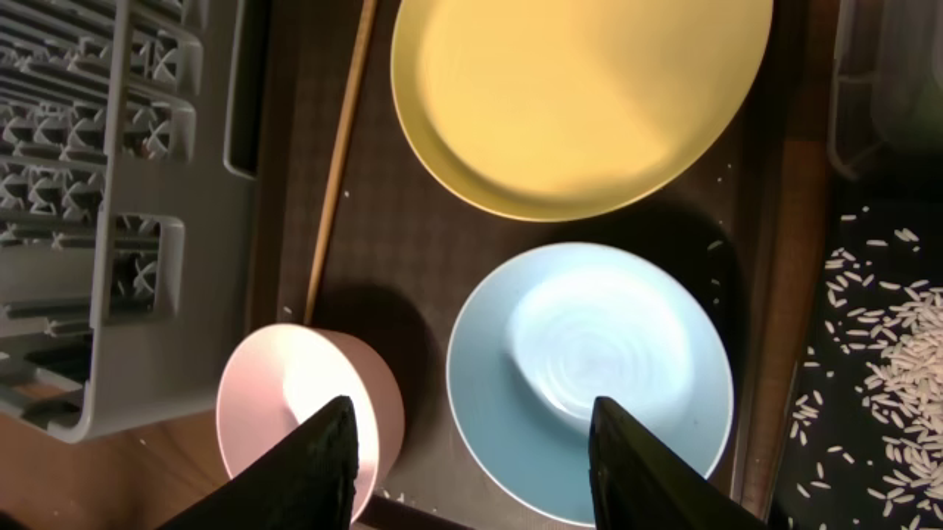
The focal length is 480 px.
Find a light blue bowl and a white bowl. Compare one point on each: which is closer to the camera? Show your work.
Light blue bowl: pixel (591, 374), depth ≈ 24.1 cm
White bowl: pixel (302, 398), depth ≈ 31.5 cm
Comparison: 24.1 < 31.5
Closer to the camera: light blue bowl
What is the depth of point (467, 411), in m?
0.226
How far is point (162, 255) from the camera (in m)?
0.292
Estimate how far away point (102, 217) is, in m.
0.254
